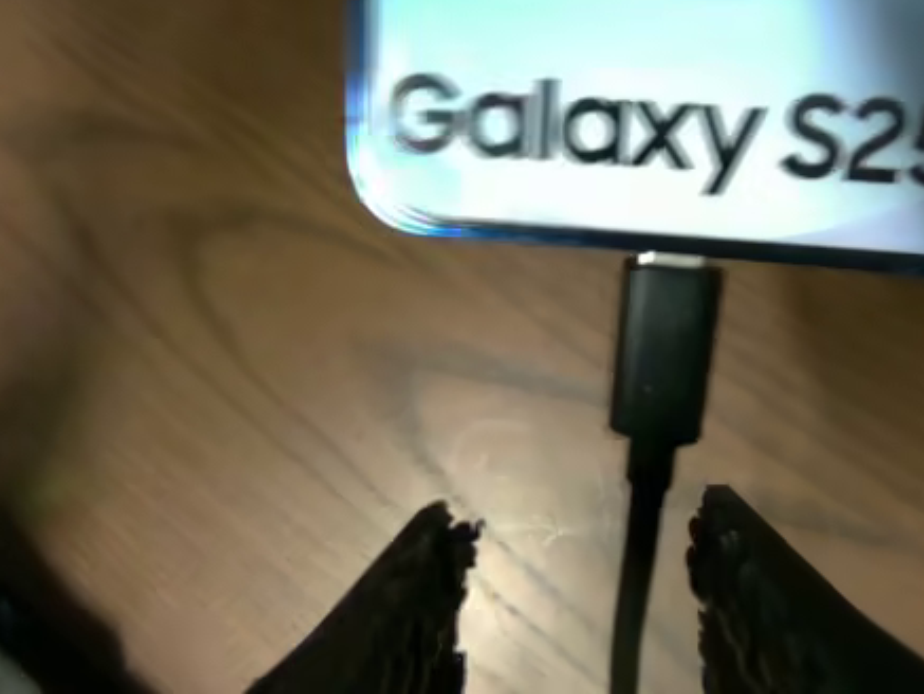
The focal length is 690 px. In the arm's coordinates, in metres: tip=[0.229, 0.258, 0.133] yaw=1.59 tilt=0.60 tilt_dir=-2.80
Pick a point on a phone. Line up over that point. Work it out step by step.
Phone: at (635, 66)
Spot straight below the gripper: (645, 468)
Offset right in the picture ~ 0.015 m
Offset up in the picture ~ 0.055 m
Picture right, in the arm's axes = (cos(yaw), sin(yaw)) = (cos(1.59), sin(1.59)) = (-0.019, 1.000)
Picture up, in the arm's axes = (-sin(yaw), cos(yaw)) = (-1.000, -0.019)
Move = offset right * picture right + offset up * picture up = 0.015 * (-0.019, 1.000) + 0.055 * (-1.000, -0.019) = (-0.055, 0.014) m
New position = tip + move = (0.229, 0.258) + (-0.055, 0.014) = (0.174, 0.272) m
Distance to move = sqrt((-0.055)**2 + 0.014**2) = 0.057 m
Lined up before moving (within 0.02 m)? 0.057 >= 0.02, so no
